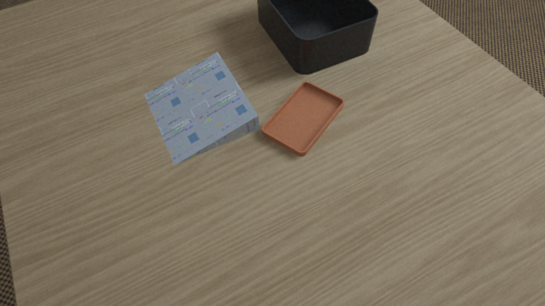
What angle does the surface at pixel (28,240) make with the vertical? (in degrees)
90
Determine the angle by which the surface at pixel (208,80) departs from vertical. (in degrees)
76
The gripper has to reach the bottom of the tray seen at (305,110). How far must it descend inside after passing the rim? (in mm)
8
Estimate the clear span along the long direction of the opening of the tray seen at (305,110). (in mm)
107
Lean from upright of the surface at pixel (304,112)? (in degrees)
90
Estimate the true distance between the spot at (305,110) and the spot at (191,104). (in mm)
160
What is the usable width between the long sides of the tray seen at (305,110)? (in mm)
65
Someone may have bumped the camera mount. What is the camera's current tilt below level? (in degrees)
57
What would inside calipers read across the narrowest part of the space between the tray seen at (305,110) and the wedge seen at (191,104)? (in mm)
6
